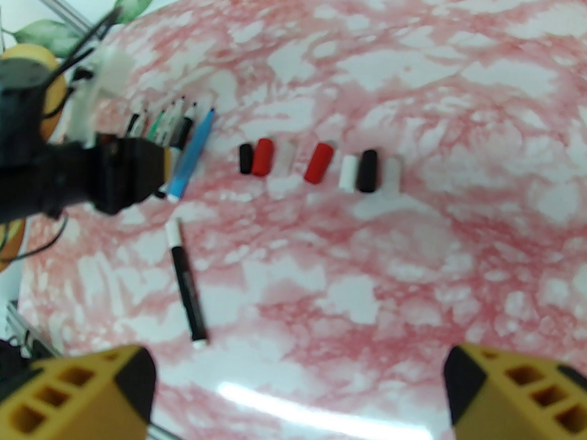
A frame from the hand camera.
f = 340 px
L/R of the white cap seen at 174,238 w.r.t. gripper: left
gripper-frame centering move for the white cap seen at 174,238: 5.5 in to the left, then 4.2 in down
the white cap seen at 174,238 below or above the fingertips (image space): above
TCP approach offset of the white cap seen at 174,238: 9.4 in
